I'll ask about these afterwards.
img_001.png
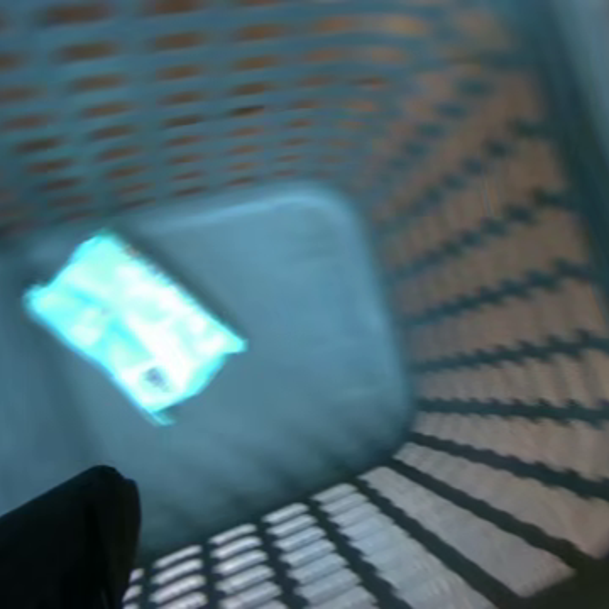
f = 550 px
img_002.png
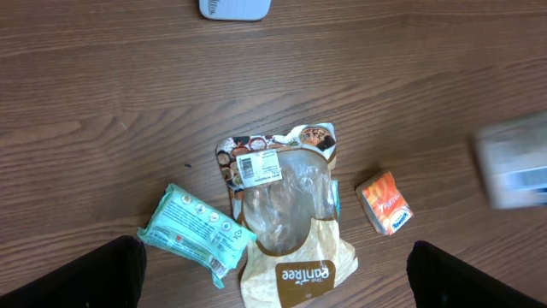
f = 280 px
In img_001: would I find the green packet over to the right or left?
left
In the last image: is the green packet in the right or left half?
left
